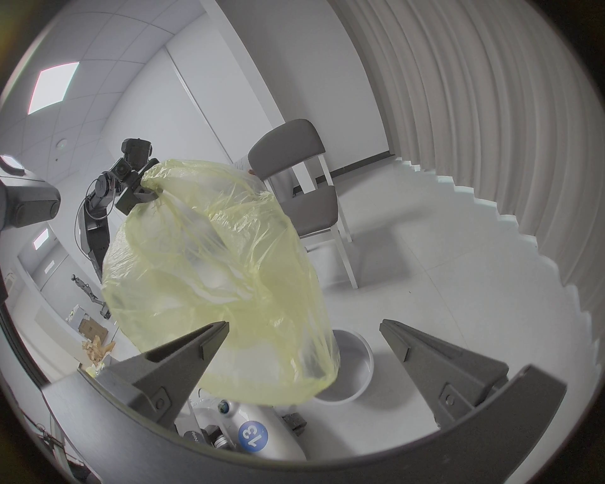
Query: What is the Euclidean distance between pixel 375,198 and pixel 196,116? (Unit: feet)
Result: 8.1
Query: What is the Euclidean distance between pixel 349,106 and pixel 408,263? (Unit: feet)
Result: 6.4
Query: What is the Euclidean distance between pixel 422,133 and pixel 406,193? (Unit: feet)
Result: 1.9
Query: I need to know: is pixel 196,116 nearer the camera than pixel 422,133 is? (Y/N)
Result: N.
Query: Determine whether pixel 406,193 or pixel 349,106 is closer to the camera.
Result: pixel 406,193
Query: depth from camera for pixel 427,169
(Unit: feet)
Result: 4.1
Query: Which of these is closer to the viewer: pixel 408,263 or pixel 375,198?
Result: pixel 408,263
